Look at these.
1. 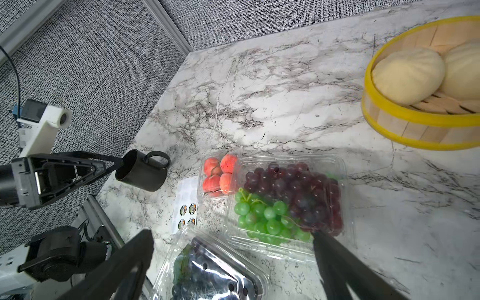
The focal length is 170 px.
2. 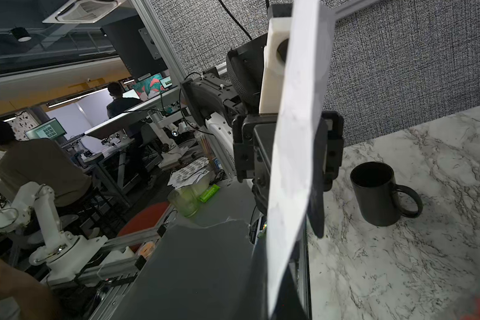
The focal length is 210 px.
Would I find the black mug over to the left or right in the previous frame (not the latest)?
left
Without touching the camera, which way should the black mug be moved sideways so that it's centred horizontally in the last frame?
left
